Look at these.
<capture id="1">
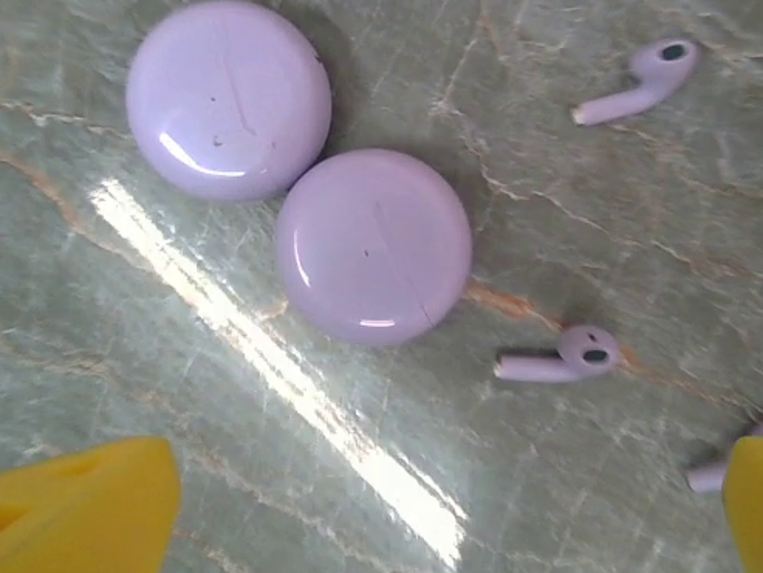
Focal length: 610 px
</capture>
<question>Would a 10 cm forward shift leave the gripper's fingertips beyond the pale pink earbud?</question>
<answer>yes</answer>
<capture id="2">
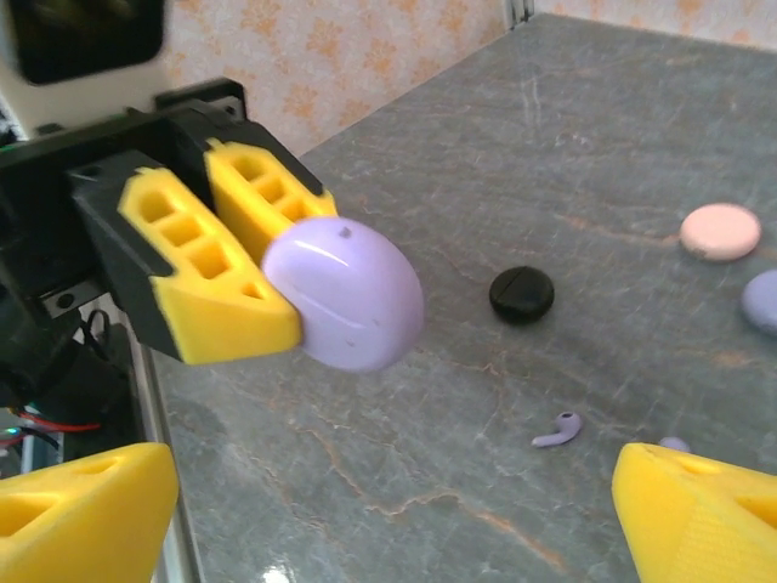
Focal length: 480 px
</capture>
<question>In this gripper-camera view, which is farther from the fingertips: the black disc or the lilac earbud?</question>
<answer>the black disc</answer>
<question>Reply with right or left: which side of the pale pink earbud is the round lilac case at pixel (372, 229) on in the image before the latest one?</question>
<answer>left</answer>
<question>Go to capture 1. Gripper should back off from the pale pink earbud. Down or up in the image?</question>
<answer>down</answer>
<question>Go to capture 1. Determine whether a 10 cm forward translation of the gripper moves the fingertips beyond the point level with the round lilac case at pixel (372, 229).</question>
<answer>yes</answer>
